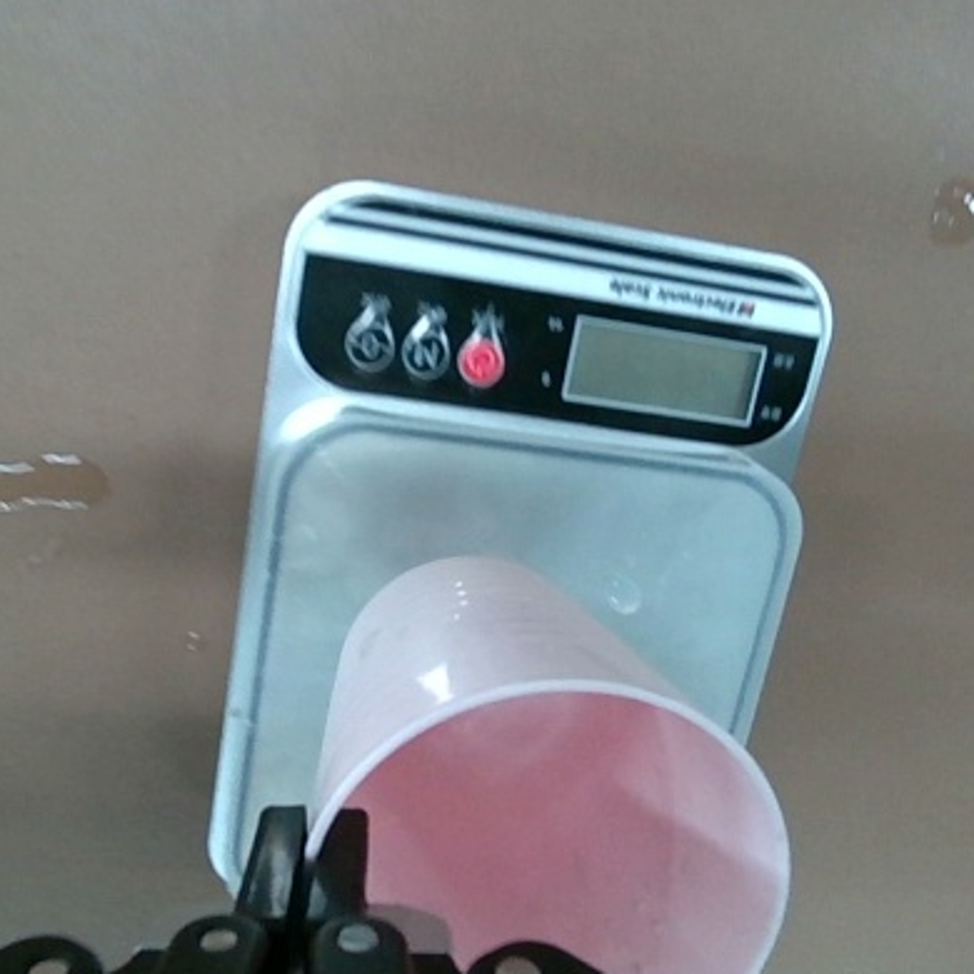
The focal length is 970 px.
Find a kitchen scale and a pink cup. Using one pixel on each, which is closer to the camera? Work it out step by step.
Kitchen scale: at (573, 398), depth ~ 24.7 cm
Pink cup: at (545, 792), depth ~ 21.4 cm
Compare the depths: 21.4 < 24.7
Closer: pink cup
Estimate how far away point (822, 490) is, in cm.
29.3
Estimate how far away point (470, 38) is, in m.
0.24
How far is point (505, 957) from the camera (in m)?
0.11
